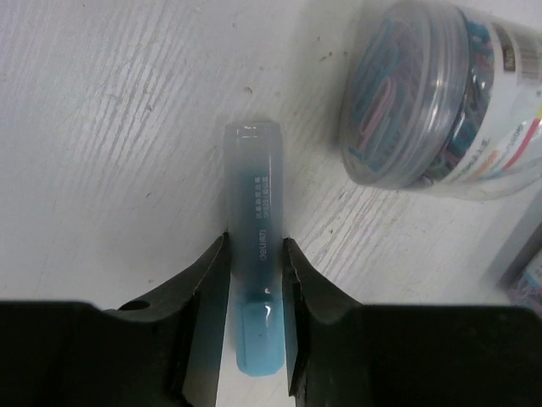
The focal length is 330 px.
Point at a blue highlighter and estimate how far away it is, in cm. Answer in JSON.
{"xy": [252, 144], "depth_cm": 12.9}
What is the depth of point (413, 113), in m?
0.091
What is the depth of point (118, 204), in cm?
14.0
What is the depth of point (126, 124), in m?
0.131
